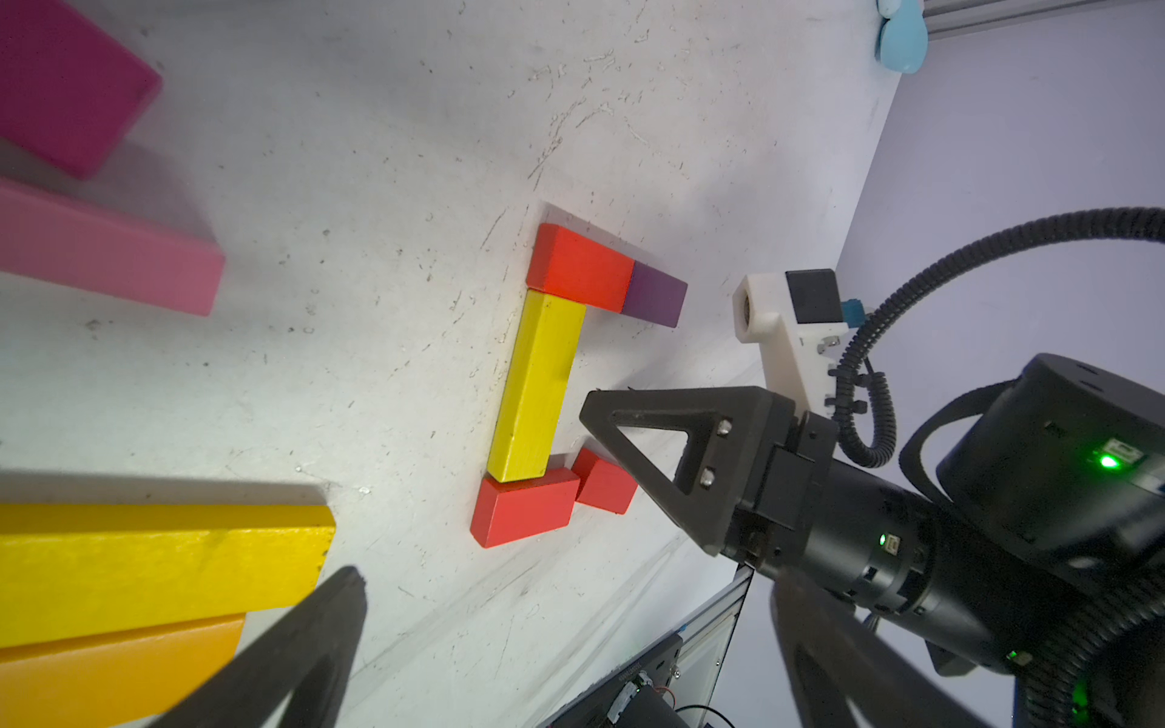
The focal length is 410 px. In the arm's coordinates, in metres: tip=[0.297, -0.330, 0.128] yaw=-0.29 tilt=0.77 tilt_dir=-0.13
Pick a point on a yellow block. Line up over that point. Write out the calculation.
Yellow block: at (536, 384)
Spot straight below the gripper: (391, 419)
Gap right in the picture ≈ 0.064 m
Gap up in the picture ≈ 0.000 m
Picture right, in the arm's axes = (cos(yaw), sin(yaw)) = (cos(-0.29), sin(-0.29)) = (0.958, -0.286)
Picture up, in the arm's axes = (-sin(yaw), cos(yaw)) = (0.286, 0.958)
Move = gap right × picture right + gap up × picture up = 0.064 × (0.958, -0.286) + 0.000 × (0.286, 0.958) = (0.061, -0.018) m
New position = tip + move = (0.297, -0.330) + (0.061, -0.018) = (0.358, -0.348) m
Length of the move = √(0.061² + (-0.018)²) = 0.064 m
Lined up before moving (within 0.02 m)? 0.064 ≥ 0.02, so no
